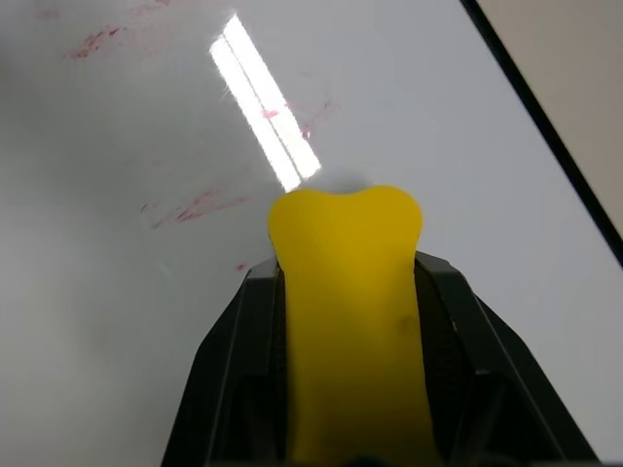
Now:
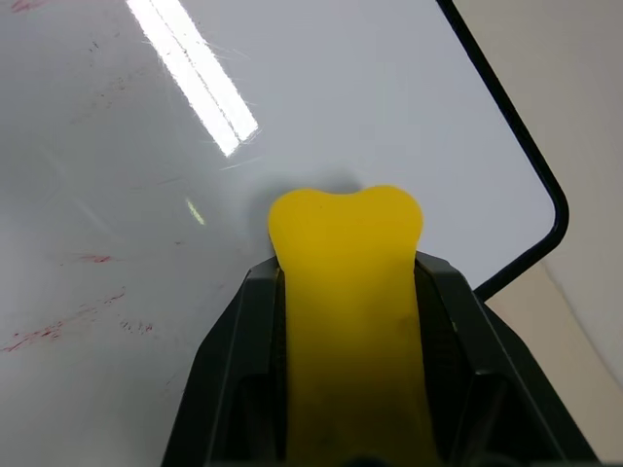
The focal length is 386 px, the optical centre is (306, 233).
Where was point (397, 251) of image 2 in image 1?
moved
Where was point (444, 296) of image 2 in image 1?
on the gripper
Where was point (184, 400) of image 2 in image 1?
on the gripper
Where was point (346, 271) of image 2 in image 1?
moved
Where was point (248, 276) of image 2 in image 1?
on the gripper
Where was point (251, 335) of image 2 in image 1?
on the gripper
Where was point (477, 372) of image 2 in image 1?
on the gripper
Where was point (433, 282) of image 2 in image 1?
on the gripper
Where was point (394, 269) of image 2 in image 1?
moved
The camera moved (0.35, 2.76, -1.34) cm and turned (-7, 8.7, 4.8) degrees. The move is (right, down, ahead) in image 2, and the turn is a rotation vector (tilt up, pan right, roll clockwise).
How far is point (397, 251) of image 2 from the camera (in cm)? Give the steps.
Match in image 1: it moved, so can't triangulate
Depth ~ 8.6 cm
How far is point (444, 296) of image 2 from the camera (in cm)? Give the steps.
Match in image 1: it moves with the camera, so can't triangulate
Depth ~ 7.5 cm
